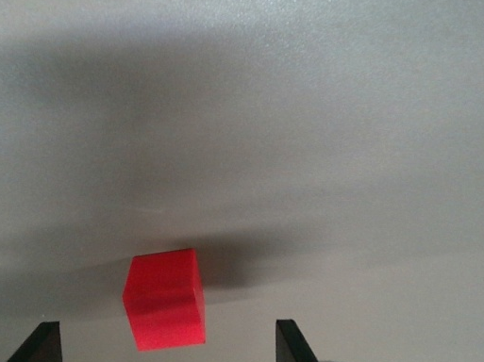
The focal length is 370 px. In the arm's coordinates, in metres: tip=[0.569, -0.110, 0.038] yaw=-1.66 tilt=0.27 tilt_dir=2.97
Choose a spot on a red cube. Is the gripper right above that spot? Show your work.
Red cube: pixel (164, 304)
Spot straight below the gripper: (170, 309)
Offset right in the image ≈ -0.003 m
Offset up in the image ≈ 0.004 m
Image right, in the arm's axes = (cos(yaw), sin(yaw)) = (cos(-1.66), sin(-1.66)) = (-0.089, -0.996)
Image up, in the arm's axes = (-sin(yaw), cos(yaw)) = (0.996, -0.089)
Move = offset right × image right + offset up × image up = -0.003 × (-0.089, -0.996) + 0.004 × (0.996, -0.089) = (0.004, 0.003) m
Target = tip + move = (0.569, -0.110) + (0.004, 0.003) = (0.573, -0.107) m
Distance to move = √(0.004² + 0.003²) = 0.005 m
Lined up (within 0.02 m)? 0.005 < 0.02, so yes
